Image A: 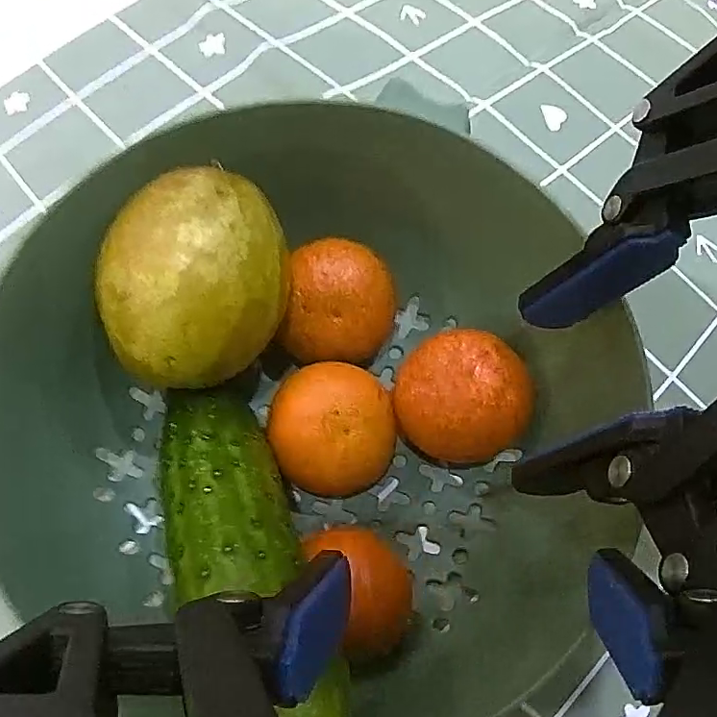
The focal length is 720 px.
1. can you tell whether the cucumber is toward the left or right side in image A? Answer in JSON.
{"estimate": "left"}
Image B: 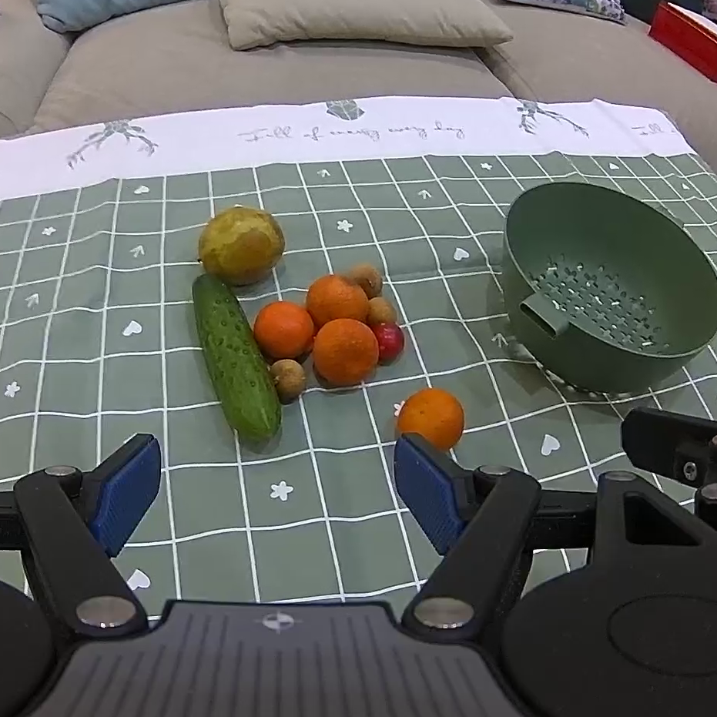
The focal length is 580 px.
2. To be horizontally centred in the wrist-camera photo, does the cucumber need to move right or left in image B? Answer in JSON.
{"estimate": "right"}
